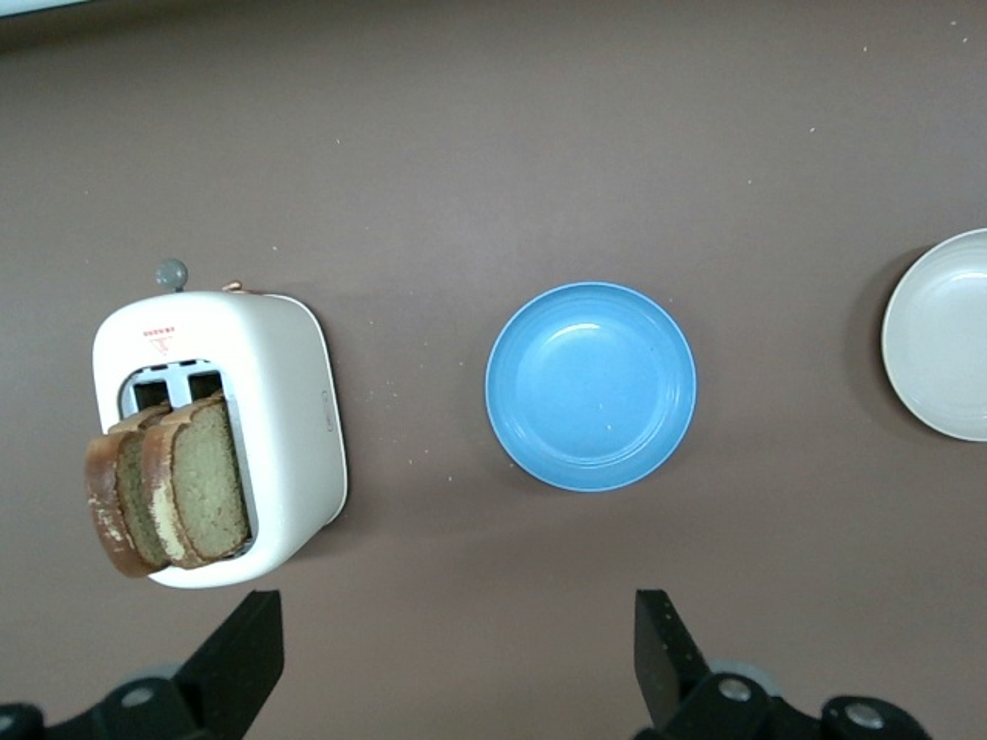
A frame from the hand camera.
(1) Range to the toaster?
A: 2.03m B: 0.94m C: 0.20m D: 0.43m
Solution: D
(2) How far in front of the end effector tip, along its axis, is the blue plate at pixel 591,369?
A: 0.42m B: 0.20m
Solution: A
(3) Forward gap along the tool axis between gripper tips and the bread at pixel 114,486?
A: 0.21m B: 0.10m
Solution: A
(4) What is the remaining forward travel for the fingers to reach the slice at pixel 193,492?
A: 0.07m B: 0.23m C: 0.43m D: 0.13m
Solution: B
(5) I'd like to know the vertical offset, gripper frame, from my fingers' line to the toaster.
A: 0.06m up B: 0.06m down
Solution: A
(6) How far to the side of the end effector does the toaster lie?
A: 0.23m right B: 0.23m left
Solution: B
(7) In the gripper's own frame, what is the left/right and up/down move toward the blue plate?
A: 0.10m right, then 0.03m up B: 0.10m right, then 0.03m down C: 0.10m left, then 0.03m up D: 0.10m left, then 0.03m down
Solution: A
(8) need to line the fingers up with the bread at pixel 114,486, which way, left or right?
A: left B: right
Solution: A
